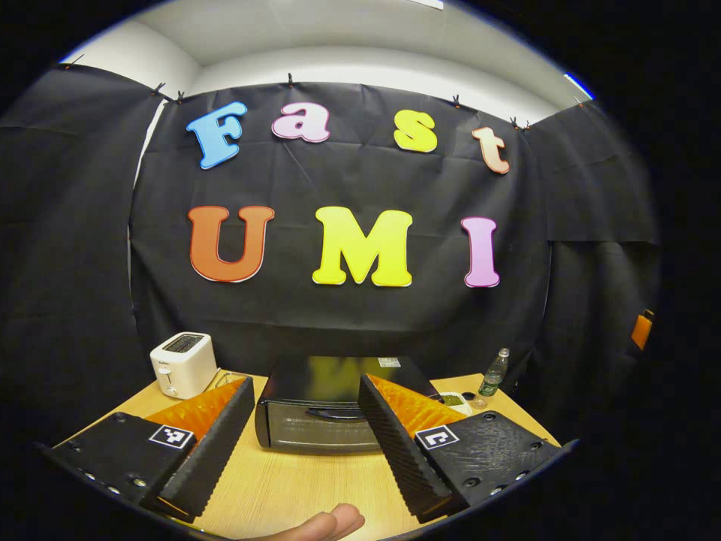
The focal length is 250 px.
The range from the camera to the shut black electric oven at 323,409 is 31.5 cm.
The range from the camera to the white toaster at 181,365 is 39.6 cm.
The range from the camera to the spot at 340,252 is 78.6 cm.
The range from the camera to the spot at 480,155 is 78.4 cm.
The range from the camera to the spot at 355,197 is 79.2 cm.
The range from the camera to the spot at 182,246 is 65.5 cm.
